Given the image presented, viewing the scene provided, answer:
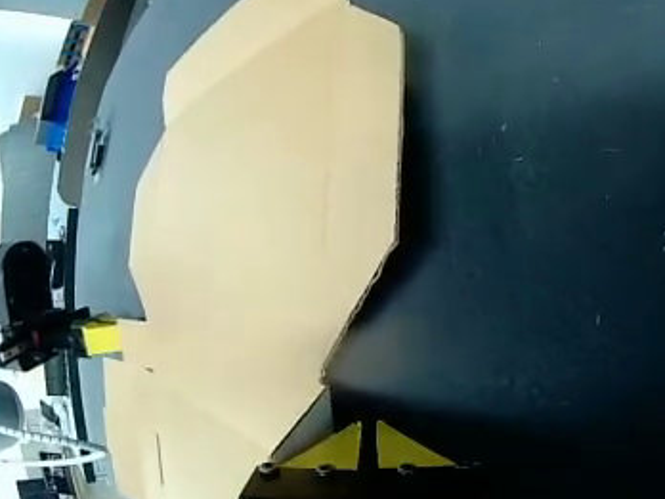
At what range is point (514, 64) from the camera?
0.275 feet

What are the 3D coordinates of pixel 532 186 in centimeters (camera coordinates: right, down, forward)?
(4.3, -1.5, 8.0)

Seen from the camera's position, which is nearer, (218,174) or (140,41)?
(218,174)

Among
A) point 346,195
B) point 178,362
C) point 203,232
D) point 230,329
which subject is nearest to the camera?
point 346,195

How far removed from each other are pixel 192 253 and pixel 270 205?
0.08 meters

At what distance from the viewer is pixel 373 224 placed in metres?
0.11

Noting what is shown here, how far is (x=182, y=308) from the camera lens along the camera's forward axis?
21.3 cm

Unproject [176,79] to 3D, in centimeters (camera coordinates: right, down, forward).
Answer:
(-11.4, -12.4, 25.9)

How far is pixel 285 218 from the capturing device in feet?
0.47

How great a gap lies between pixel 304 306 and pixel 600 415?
0.310ft

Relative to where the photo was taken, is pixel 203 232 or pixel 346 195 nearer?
pixel 346 195

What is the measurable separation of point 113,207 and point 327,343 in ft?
1.24

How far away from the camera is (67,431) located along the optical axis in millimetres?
1262

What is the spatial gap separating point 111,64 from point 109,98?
4.970ft

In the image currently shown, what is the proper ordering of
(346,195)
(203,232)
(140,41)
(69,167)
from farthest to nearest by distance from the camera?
(69,167) → (140,41) → (203,232) → (346,195)

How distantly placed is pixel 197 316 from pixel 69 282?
1.30 m

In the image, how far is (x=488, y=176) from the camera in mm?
88

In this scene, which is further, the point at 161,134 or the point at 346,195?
the point at 161,134

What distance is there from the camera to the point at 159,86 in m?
0.31

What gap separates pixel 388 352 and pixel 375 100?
73 millimetres

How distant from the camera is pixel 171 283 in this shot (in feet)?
0.75

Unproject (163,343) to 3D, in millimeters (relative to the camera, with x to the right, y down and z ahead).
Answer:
(-110, 58, 239)

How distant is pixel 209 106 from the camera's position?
210mm
